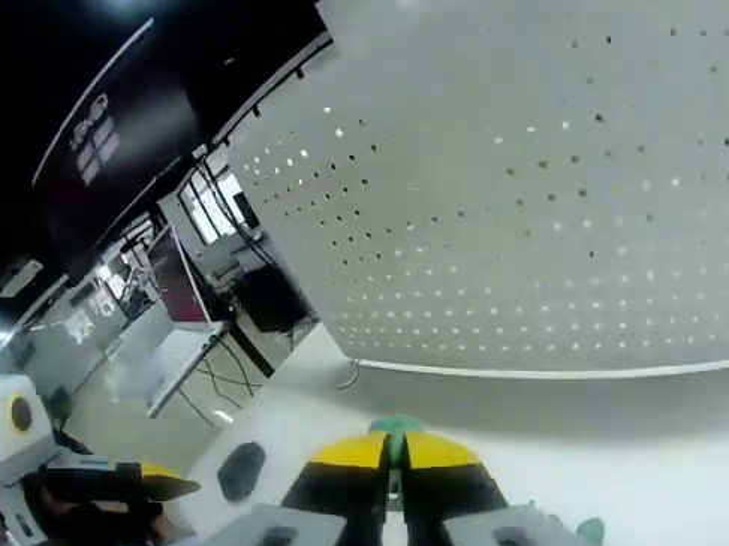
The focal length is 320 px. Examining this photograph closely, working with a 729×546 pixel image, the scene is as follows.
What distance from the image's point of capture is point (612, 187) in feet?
0.539

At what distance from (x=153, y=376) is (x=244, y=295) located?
6.814 feet

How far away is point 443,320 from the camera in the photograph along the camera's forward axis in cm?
33.1

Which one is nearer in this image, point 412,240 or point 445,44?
point 445,44

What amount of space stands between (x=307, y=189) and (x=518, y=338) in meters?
0.270

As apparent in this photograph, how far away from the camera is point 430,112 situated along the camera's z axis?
212mm

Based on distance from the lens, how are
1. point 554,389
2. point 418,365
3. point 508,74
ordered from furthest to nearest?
point 418,365 → point 554,389 → point 508,74

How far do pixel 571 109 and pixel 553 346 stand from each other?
0.222 m

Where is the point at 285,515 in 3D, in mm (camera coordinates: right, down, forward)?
(-18, 52, 52)

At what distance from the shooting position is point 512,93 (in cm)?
17.1

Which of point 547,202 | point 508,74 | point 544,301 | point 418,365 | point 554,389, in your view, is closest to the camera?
point 508,74

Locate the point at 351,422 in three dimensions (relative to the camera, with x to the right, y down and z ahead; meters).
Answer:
(-0.020, 0.197, 0.386)

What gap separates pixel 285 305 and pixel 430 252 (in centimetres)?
248.7

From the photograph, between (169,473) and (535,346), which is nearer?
(169,473)

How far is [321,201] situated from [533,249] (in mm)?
213

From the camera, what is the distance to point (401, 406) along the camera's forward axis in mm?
371

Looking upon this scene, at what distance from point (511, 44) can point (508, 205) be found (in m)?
0.124

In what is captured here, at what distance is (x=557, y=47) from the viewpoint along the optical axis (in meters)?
0.134

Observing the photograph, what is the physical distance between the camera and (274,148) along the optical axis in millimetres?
316

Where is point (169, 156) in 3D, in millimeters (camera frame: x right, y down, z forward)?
(-366, -218, 480)

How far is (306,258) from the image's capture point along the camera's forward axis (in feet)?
1.305

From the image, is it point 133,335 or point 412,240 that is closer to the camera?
point 412,240

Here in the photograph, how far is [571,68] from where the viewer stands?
0.137 meters
